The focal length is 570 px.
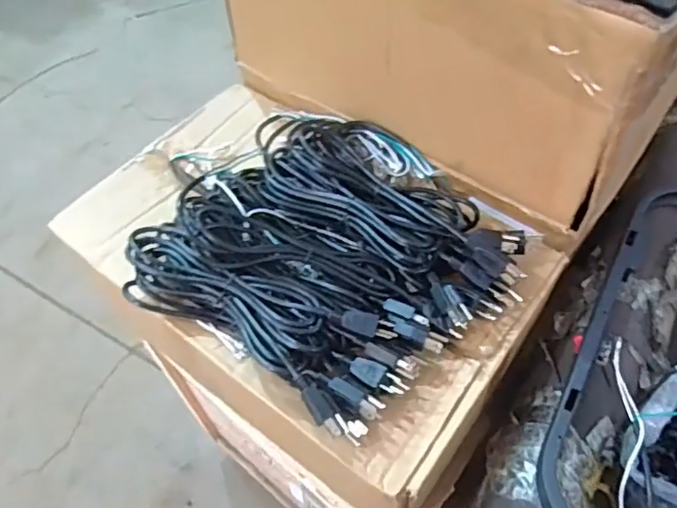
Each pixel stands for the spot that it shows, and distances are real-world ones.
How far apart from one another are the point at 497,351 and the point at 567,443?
0.378 feet

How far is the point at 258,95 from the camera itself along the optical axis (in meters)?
0.840

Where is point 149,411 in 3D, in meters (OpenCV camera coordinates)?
(-0.504, 0.421, 1.534)

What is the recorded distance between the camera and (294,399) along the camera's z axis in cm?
58.2

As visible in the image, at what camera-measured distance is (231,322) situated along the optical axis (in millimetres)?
616

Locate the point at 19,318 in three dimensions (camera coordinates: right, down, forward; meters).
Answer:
(-0.943, 0.190, 1.707)

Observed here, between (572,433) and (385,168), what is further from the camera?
(385,168)

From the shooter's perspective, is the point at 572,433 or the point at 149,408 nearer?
the point at 572,433

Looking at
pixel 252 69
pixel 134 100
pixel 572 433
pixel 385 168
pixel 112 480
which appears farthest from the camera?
pixel 134 100

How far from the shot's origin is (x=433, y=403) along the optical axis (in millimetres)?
577

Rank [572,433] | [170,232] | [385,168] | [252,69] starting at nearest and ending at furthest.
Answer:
[572,433] → [170,232] → [385,168] → [252,69]

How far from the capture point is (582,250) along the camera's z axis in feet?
2.439

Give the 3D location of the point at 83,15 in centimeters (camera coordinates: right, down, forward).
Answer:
(-104.8, -98.2, 237.4)

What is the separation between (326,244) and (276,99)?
0.269 meters

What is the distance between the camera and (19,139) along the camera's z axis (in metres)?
2.188

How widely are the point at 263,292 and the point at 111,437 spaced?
1127 millimetres

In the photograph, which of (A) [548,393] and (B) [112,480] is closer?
(A) [548,393]

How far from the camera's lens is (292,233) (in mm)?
681

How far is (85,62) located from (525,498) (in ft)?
7.899

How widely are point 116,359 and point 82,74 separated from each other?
1345mm

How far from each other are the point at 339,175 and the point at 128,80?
6.781 feet

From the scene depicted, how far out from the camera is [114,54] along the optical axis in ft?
7.913

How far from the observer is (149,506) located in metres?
1.406
